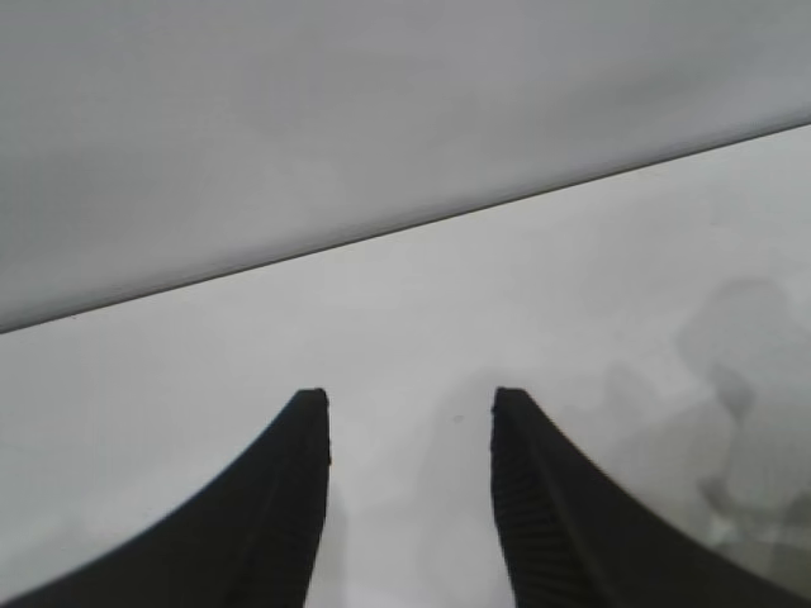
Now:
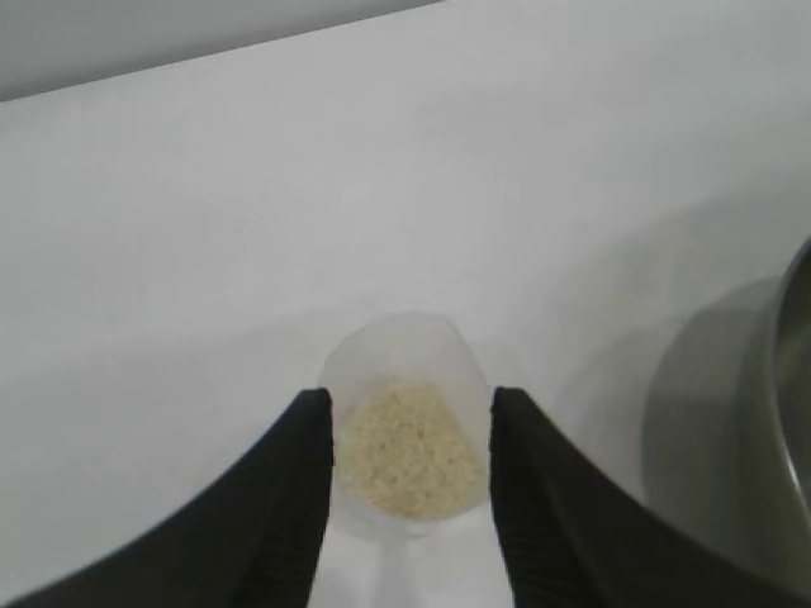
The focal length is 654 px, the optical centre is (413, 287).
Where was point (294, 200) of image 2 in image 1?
hidden
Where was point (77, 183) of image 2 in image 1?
out of view
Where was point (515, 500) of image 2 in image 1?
on the gripper
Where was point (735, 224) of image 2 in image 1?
hidden
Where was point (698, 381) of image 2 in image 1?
out of view
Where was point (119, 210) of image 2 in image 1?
out of view
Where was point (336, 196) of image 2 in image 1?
hidden
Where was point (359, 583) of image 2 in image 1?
out of view
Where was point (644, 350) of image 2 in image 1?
out of view
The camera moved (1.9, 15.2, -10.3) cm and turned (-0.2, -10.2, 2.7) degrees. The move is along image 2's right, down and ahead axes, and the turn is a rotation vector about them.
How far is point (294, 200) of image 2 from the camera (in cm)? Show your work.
In image 1: hidden, so can't triangulate
Estimated depth ≈ 36.5 cm
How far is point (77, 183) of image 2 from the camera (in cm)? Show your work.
In image 1: out of view, so can't triangulate
Estimated depth ≈ 36.4 cm
